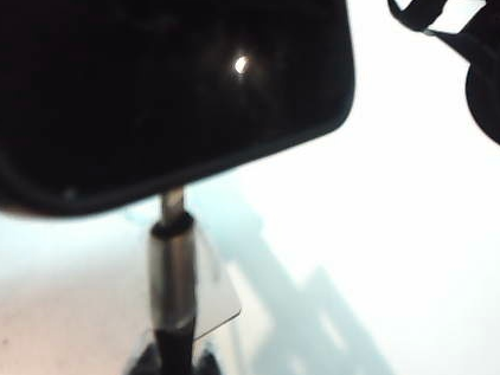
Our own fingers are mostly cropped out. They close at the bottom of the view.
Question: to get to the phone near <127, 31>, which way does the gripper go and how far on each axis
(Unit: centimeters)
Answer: left: 0, up: 6 and back: 0

